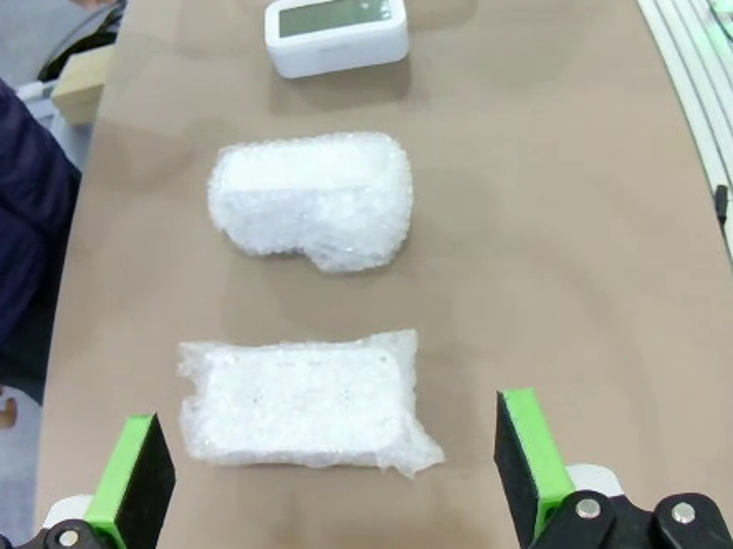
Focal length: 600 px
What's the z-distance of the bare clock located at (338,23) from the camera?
53.6 cm
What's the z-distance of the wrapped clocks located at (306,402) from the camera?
39.6 cm
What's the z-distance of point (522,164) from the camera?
50.5 cm
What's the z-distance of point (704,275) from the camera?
44.5 cm
